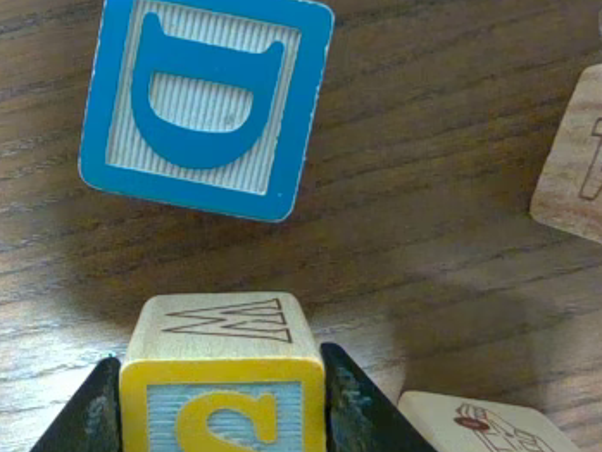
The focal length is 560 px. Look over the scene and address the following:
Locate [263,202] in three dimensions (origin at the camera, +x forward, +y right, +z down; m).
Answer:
(0.077, -0.005, -0.003)

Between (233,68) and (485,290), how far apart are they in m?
0.07

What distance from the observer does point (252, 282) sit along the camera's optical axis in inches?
4.35

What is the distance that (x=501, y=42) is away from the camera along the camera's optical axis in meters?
0.11

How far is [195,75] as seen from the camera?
0.07 metres

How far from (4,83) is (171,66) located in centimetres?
4.6

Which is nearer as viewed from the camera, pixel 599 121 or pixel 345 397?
pixel 345 397

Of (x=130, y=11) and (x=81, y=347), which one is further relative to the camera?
(x=81, y=347)

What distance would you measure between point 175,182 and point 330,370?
0.04 metres

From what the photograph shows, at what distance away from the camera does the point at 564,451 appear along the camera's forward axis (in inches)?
4.31

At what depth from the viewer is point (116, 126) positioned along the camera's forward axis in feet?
0.23

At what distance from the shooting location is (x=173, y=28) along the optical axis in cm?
7.1

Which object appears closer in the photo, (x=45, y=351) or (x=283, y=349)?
(x=283, y=349)

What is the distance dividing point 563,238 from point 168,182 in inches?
3.20

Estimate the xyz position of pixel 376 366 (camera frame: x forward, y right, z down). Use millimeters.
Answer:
(118, 15, 28)

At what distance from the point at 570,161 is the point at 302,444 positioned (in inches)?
2.65

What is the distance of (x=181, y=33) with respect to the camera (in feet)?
0.23

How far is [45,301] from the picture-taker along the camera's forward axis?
10.5cm

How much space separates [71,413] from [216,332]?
0.03 m

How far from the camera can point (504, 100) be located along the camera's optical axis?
0.11 metres

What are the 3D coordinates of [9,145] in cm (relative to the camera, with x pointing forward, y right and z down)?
(9.9, -5.5, -1.5)
